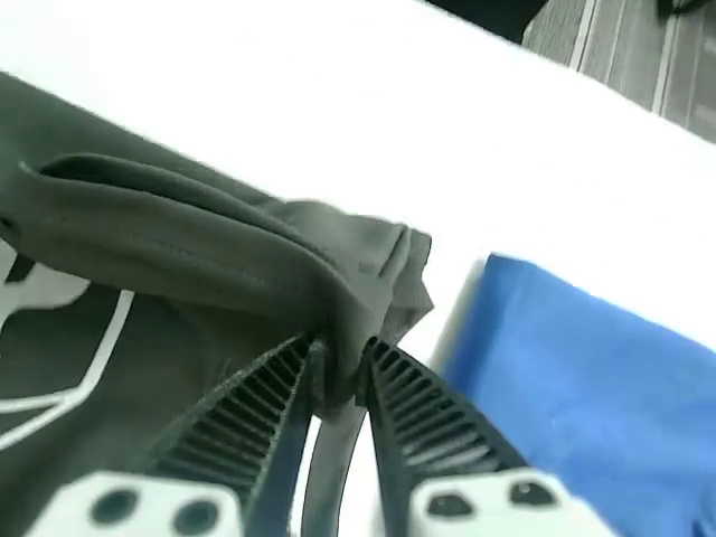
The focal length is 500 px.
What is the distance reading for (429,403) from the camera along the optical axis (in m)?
0.10

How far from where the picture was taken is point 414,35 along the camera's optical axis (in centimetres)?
25.4

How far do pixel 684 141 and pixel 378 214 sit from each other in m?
0.18

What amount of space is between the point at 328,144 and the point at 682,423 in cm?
19.4

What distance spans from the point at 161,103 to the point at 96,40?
0.133 feet

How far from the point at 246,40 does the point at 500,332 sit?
175mm

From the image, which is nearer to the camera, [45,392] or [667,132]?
[45,392]

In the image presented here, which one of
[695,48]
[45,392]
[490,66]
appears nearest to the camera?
[45,392]

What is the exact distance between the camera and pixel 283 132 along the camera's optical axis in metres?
0.23

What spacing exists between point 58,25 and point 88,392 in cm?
15.9

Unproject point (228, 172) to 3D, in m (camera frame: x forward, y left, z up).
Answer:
(0.219, 0.061, 0.042)

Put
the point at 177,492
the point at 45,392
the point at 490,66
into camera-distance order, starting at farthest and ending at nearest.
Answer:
the point at 490,66 → the point at 45,392 → the point at 177,492

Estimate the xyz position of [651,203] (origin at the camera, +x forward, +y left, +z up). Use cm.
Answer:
(25.8, -14.3, 3.4)

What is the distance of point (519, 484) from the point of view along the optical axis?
76 millimetres

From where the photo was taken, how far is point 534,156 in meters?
0.25

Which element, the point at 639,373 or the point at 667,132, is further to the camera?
the point at 667,132

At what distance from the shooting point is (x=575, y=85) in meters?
0.27

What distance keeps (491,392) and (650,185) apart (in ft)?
0.48

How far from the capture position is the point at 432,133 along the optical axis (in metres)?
0.24

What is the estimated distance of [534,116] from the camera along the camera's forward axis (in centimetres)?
25.7

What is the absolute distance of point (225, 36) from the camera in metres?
0.23

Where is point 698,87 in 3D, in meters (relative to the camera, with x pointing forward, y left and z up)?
(1.257, -0.819, 0.452)
